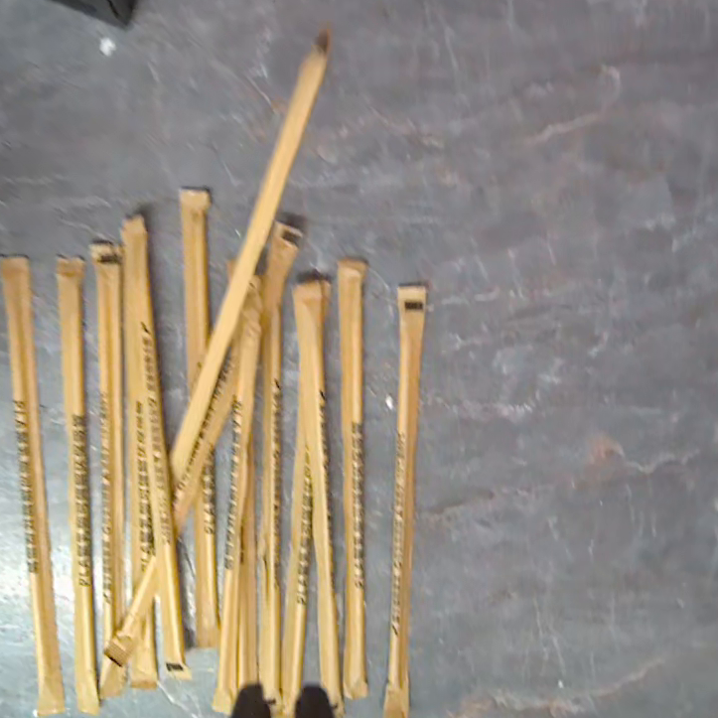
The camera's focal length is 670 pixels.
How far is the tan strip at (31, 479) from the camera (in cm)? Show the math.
Physical span ~ 24.2 cm
Edges: (14, 257), (51, 714)
Span in pixels = sqrt((51 - 14)**2 + (714 - 257)**2) = 458 px
Depth = focal length * physical span / span in pixels = 670 * 24.2 / 458 = 35.4 cm
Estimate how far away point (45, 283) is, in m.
0.360
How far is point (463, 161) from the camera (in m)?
0.371
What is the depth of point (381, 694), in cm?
39.9
